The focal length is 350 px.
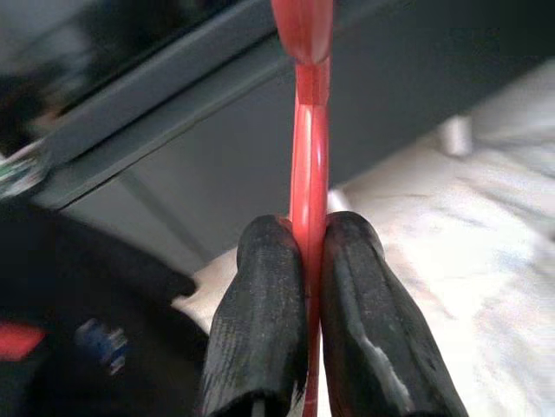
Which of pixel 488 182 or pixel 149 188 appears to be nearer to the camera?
pixel 149 188

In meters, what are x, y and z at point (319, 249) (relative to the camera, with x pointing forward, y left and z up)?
(0.081, -0.009, -0.009)

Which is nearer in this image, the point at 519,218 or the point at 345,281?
the point at 345,281

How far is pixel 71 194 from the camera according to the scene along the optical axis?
2.349ft

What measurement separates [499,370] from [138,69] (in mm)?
983

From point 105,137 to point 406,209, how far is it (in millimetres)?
816

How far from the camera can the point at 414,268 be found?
0.878 meters

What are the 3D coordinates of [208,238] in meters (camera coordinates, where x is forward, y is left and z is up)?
(0.870, 0.176, -0.071)

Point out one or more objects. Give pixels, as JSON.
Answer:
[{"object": "red hanger", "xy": [310, 166]}]

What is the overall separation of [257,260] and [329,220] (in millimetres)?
25

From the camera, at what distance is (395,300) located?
0.061 meters

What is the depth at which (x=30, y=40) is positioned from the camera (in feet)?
2.595

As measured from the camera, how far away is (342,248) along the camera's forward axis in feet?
0.242

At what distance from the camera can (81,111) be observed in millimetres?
796

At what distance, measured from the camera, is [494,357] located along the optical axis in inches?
26.97

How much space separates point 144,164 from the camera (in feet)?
2.344
